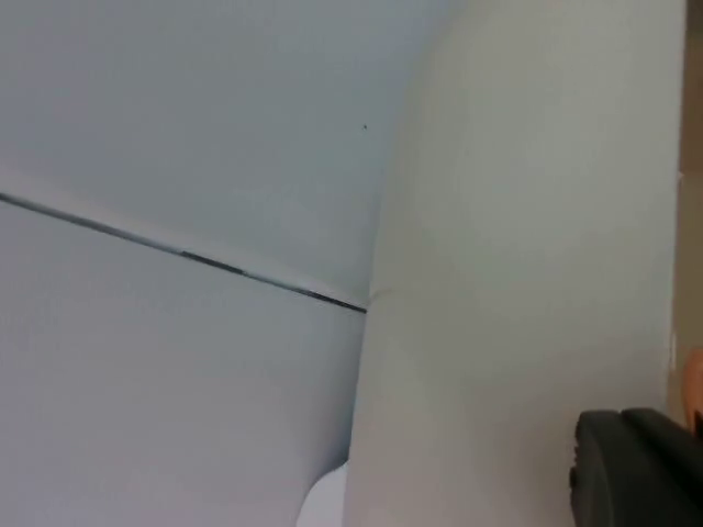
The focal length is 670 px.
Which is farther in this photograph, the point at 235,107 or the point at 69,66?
the point at 235,107

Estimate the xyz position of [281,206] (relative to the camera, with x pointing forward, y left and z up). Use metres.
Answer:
(0.394, 0.043, 0.040)

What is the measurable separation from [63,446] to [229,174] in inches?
6.20

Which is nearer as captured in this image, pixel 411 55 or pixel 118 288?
pixel 118 288

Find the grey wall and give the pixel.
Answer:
[166, 132]

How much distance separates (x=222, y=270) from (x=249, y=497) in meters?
0.171

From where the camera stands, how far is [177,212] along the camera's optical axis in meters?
0.338

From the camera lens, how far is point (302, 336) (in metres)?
0.444

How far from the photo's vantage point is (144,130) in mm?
310

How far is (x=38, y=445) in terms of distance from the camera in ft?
1.039

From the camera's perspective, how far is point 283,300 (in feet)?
1.376

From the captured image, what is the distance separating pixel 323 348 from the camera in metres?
0.466

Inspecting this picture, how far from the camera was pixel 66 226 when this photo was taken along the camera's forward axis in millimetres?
296

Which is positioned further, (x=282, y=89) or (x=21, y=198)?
(x=282, y=89)

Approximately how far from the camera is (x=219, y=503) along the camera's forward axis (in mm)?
429

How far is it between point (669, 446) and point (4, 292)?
0.868 ft

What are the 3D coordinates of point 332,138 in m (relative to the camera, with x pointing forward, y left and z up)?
(0.416, 0.015, 0.084)

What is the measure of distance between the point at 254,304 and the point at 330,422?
139mm
